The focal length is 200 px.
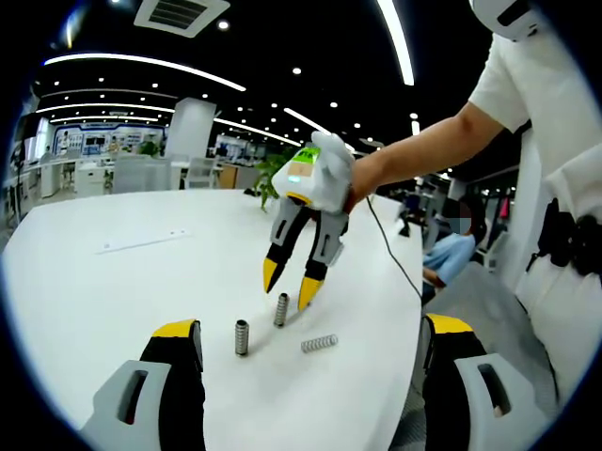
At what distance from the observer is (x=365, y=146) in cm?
546.8

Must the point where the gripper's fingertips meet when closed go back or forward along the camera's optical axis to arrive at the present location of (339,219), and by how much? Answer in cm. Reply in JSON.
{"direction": "forward", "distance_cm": 11.5}

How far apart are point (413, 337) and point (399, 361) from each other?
75 mm

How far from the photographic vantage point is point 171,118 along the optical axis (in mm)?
4147

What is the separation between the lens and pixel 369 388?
183 mm

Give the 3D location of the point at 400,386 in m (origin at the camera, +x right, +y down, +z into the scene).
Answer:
(0.123, 0.213, 0.184)

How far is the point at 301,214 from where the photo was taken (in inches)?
9.93

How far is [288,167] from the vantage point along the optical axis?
19.0cm

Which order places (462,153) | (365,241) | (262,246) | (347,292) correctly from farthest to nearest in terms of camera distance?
(365,241) → (262,246) → (347,292) → (462,153)

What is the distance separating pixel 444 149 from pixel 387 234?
2.615 ft

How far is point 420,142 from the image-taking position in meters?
0.250

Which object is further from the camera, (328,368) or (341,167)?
(328,368)

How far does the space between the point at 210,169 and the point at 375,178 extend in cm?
321.7

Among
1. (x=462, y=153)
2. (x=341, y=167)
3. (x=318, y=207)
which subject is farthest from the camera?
(x=462, y=153)

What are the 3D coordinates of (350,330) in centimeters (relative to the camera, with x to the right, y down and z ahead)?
(6.8, 16.7, 29.2)

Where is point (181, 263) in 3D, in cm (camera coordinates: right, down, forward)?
(-26.6, 7.3, 35.0)

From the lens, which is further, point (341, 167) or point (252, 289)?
point (252, 289)

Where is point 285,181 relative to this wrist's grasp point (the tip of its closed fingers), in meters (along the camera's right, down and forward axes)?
(-0.026, -0.103, 0.070)

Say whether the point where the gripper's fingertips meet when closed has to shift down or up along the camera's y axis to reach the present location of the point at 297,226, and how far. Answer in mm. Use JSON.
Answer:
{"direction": "up", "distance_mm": 61}

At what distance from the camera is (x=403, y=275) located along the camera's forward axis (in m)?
0.540

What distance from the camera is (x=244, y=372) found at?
180 mm

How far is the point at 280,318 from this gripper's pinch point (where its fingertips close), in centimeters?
17.1

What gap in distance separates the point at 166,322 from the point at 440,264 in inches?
47.50

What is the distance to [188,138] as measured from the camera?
4430mm

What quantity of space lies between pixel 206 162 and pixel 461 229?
10.796 ft

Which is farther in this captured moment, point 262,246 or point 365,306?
point 262,246

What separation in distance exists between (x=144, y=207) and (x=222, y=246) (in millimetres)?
445
